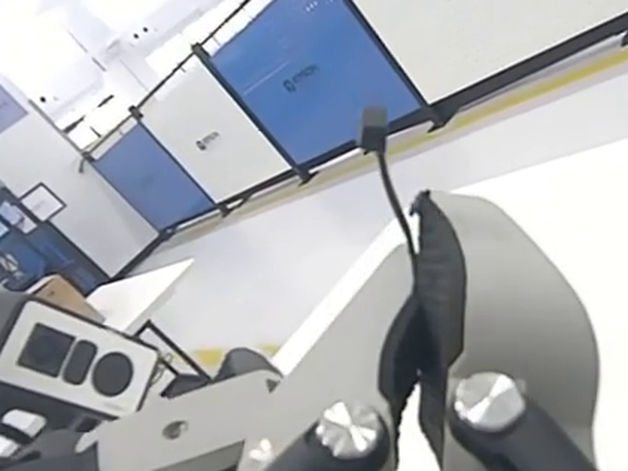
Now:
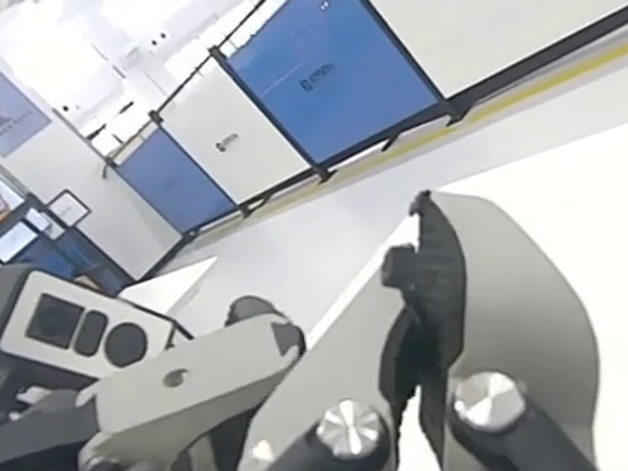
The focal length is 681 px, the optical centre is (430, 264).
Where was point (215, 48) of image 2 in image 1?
[198, 45]
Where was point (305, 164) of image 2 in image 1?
[285, 165]
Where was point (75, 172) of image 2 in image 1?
[50, 165]
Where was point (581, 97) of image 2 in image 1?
[561, 108]
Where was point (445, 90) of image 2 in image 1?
[428, 96]
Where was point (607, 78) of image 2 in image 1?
[588, 90]
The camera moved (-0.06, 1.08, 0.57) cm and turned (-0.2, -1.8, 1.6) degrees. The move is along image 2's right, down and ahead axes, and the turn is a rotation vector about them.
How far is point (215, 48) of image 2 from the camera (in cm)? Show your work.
Match in image 1: (198, 45)
Lens distortion: small
Without the rotation = (198, 45) rotated by (0.2, 1.8, -1.6) degrees = (215, 51)
Shift in y = 51 - 48 = 3 px, too small to triangulate
Depth by eye: about 339.9 cm
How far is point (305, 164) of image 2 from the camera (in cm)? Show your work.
Match in image 1: (285, 165)
Lens distortion: small
Without the rotation = (285, 165) rotated by (0.2, 1.8, -1.6) degrees = (304, 167)
Shift in y = 167 - 164 = 3 px, too small to triangulate
Depth by eye: about 365.5 cm
